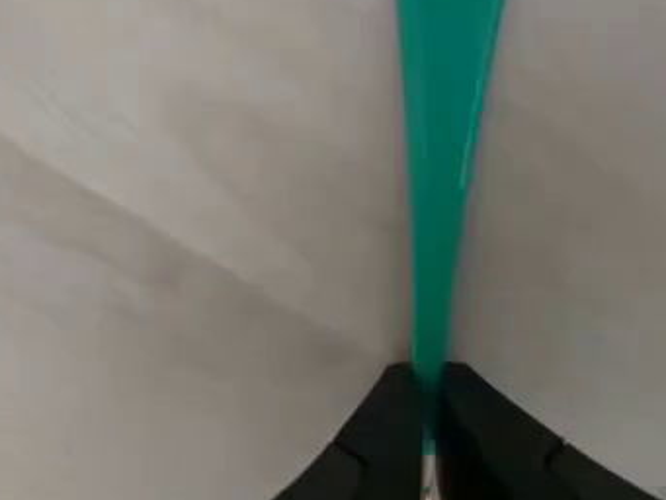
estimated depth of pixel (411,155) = 9.9cm
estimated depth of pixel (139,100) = 10.4cm
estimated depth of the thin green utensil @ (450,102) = 9.6cm
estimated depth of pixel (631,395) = 10.1cm
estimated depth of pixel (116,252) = 11.0cm
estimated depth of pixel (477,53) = 9.4cm
